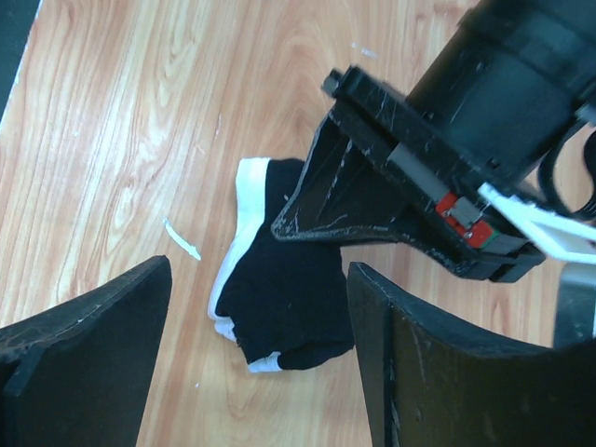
> hmm, the white scrap near (177, 237)... left of my hand or right?
Options: right | left
left
> What's the approach-axis offset to the white scrap near (177, 237) from the fingertips?
Options: 11.4cm | 20.1cm | 6.5cm | 35.4cm
6.5cm
